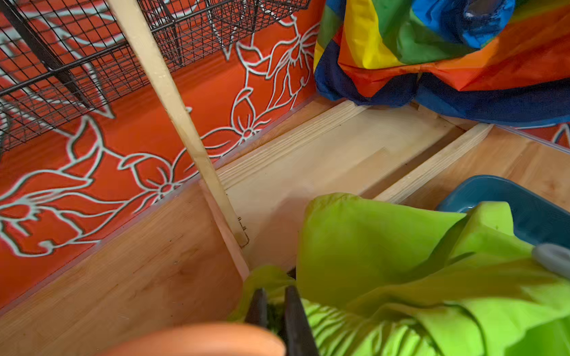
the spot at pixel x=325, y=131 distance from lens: 54cm
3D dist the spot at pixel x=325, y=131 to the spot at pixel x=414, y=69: 20cm
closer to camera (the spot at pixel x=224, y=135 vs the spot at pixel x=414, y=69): The spot at pixel x=414, y=69
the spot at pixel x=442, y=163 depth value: 44cm
